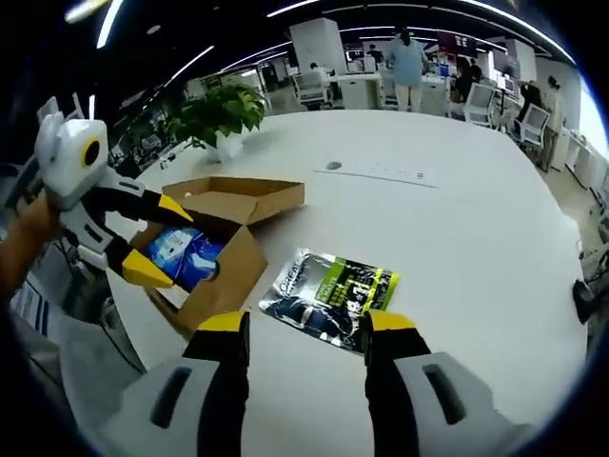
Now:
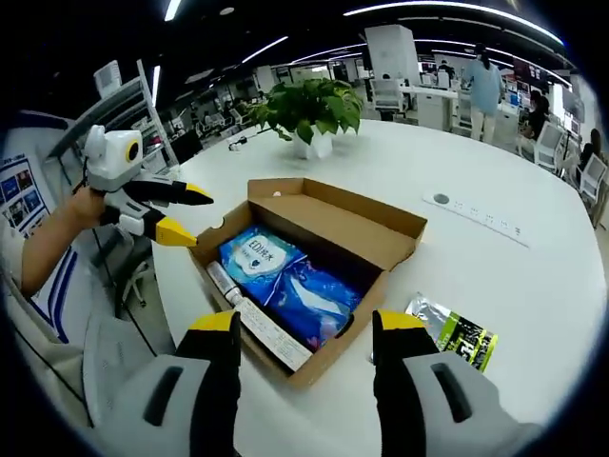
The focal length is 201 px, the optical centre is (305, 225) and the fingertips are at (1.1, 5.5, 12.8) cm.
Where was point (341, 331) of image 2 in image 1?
[213, 276]
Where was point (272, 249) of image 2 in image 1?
[183, 237]
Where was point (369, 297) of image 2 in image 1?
[229, 246]
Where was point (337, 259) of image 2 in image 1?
[228, 233]
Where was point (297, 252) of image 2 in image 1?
[197, 233]
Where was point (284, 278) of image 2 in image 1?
[186, 254]
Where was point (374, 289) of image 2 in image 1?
[233, 240]
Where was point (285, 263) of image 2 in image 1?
[189, 243]
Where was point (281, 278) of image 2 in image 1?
[184, 254]
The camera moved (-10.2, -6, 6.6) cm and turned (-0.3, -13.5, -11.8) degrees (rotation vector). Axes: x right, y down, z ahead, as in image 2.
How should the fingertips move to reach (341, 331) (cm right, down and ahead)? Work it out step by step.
In image 1: (213, 276)
Lens distortion: too large to triangulate
Estimated depth ~ 17.0 cm
Right of the camera ~ 3.4 cm
Down from the camera ~ 10.2 cm
Offset = (right, down, depth) - fingertips = (3.4, 10.2, 17.0) - (1.1, 5.5, 12.8) = (2.3, 4.7, 4.2) cm
Would the fingertips close on that exact spot? no
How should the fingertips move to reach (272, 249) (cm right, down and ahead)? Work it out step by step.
In image 1: (183, 237)
Lens distortion: too large to triangulate
Estimated depth ~ 33.0 cm
Right of the camera ~ -5.5 cm
Down from the camera ~ 4.2 cm
Offset = (right, down, depth) - fingertips = (-5.5, 4.2, 33.0) - (1.1, 5.5, 12.8) = (-6.6, -1.3, 20.2) cm
Would the fingertips close on that exact spot? no
